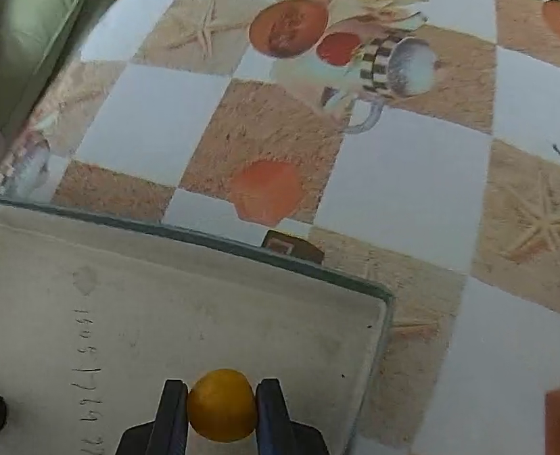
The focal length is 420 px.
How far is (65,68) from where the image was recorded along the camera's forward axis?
0.743ft

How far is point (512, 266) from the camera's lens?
0.141 meters

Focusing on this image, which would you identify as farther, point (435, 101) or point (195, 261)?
point (435, 101)

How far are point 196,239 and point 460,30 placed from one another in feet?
0.589

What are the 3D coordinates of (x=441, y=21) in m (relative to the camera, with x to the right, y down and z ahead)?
(0.091, -0.114, 0.196)

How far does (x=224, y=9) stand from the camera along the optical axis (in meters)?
0.224

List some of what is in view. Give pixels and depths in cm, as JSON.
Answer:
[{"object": "checkered tablecloth", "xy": [365, 32], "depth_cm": 20.0}]

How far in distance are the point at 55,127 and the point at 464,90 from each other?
0.697 feet

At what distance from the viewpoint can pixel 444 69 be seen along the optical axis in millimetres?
183

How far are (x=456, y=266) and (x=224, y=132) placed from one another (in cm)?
11.5

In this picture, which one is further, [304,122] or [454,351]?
[304,122]

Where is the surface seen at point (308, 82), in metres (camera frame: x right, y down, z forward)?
(0.015, -0.069, 0.191)

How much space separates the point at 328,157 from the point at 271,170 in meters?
0.025

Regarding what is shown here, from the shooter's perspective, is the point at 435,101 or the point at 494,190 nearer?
the point at 494,190

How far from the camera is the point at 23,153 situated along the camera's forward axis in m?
0.202

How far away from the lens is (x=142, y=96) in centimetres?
20.4

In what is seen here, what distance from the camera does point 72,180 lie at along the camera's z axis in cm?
18.9

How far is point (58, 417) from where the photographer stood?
0.137 metres
